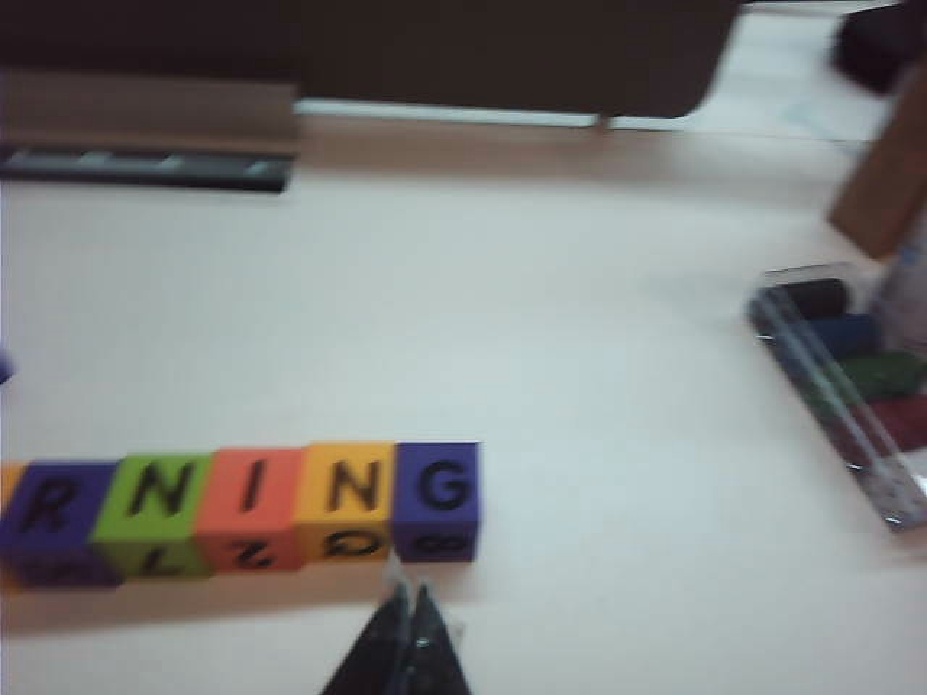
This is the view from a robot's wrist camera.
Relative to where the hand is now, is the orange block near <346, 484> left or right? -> left
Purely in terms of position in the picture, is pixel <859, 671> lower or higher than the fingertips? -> lower
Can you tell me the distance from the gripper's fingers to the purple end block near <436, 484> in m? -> 0.279 m
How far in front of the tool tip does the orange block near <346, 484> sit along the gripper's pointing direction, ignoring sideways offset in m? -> 0.210 m
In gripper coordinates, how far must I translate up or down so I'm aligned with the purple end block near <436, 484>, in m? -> 0.179 m down
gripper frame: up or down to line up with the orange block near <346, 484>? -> down
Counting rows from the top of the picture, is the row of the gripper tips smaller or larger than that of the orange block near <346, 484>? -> larger
